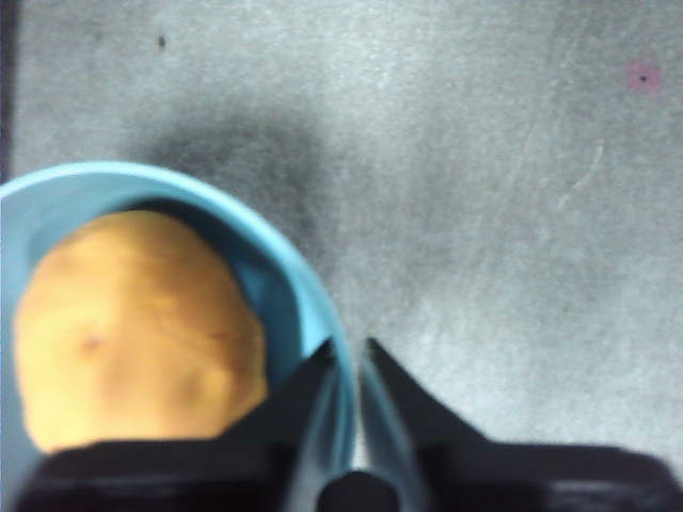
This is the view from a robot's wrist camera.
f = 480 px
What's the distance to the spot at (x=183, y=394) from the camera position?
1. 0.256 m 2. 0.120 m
2.
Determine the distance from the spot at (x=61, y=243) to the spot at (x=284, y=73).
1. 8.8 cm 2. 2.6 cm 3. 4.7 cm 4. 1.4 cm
1.
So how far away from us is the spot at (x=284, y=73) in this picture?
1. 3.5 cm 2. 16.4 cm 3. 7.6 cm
2.
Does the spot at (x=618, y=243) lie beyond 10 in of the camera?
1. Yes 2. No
2.
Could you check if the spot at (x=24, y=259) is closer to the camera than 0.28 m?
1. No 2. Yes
2.
